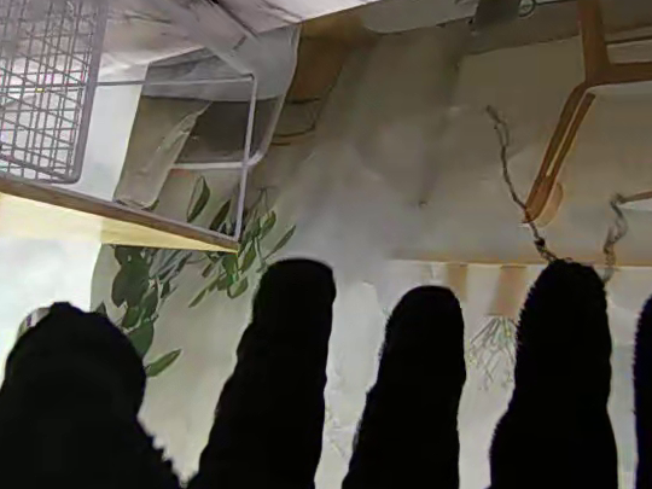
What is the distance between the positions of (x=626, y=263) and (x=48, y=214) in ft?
1.434

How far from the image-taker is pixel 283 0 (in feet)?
1.610

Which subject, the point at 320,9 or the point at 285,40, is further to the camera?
the point at 285,40

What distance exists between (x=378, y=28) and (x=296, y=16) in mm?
362

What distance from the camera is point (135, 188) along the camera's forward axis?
103.7cm

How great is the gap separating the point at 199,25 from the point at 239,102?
1.529 feet

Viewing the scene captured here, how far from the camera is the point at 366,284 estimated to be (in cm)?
69.6

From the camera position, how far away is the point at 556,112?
63.2 cm

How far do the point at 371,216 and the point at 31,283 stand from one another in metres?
0.682

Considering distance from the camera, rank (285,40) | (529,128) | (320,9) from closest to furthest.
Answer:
(320,9)
(529,128)
(285,40)

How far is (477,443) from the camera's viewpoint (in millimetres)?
562

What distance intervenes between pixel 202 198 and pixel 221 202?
0.140 feet

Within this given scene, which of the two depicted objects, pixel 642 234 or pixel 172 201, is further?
pixel 172 201

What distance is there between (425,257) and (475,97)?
0.616 feet

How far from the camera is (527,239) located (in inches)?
23.51

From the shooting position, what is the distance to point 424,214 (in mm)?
682

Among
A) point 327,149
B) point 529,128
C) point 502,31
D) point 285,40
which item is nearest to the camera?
point 529,128

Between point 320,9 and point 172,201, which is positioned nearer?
point 320,9

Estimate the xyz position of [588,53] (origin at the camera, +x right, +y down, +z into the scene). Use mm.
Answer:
(262, -190, 638)

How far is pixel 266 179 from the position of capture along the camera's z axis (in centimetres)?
86.5

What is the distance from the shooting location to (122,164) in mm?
1073

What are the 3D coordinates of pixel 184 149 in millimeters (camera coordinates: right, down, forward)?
(-209, -142, 999)

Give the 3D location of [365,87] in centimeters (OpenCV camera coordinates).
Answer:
(5.0, -19.5, 81.6)
